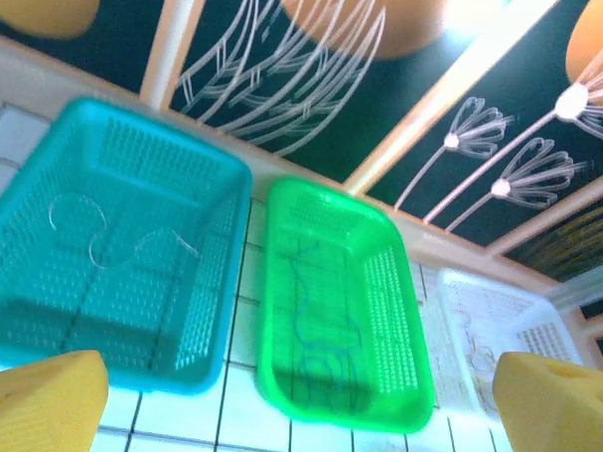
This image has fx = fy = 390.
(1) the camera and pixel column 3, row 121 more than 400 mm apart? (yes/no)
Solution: yes
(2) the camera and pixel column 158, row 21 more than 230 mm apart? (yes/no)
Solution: yes
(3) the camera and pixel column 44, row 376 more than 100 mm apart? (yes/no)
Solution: no
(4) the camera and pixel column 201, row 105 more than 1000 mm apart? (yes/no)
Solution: no
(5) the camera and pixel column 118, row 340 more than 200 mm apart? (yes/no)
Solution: yes
